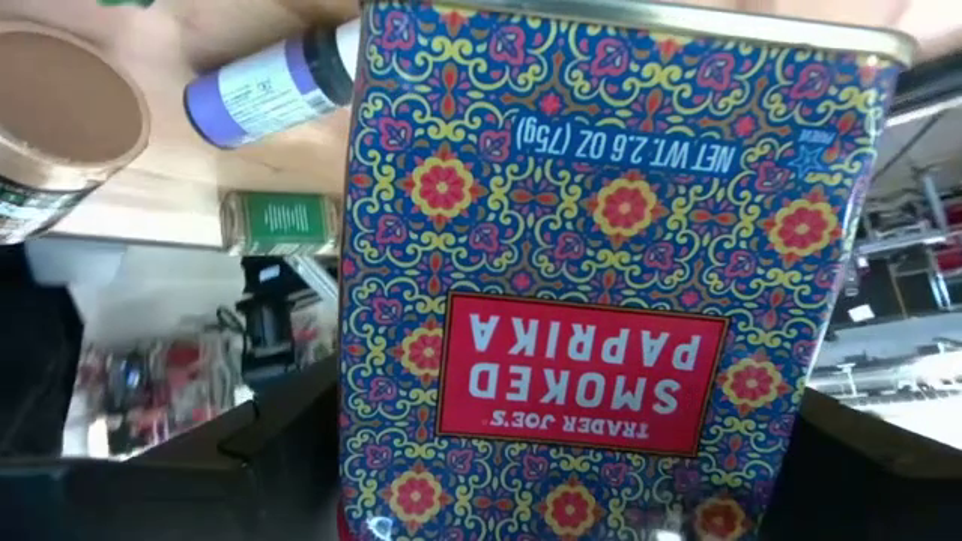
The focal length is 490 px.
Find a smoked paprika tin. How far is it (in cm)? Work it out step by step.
Position in the image: (612, 149)
Edges: (341, 267), (840, 275)
Apparent size = sqrt((840 - 341)^2 + (275 - 267)^2) = 499 px
Actual size: about 6.1 cm
Depth = focal length * actual size / apparent size = 490 * 6.1 / 499 = 6.0 cm
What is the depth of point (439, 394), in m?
0.063
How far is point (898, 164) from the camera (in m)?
4.023
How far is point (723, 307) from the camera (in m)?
0.060
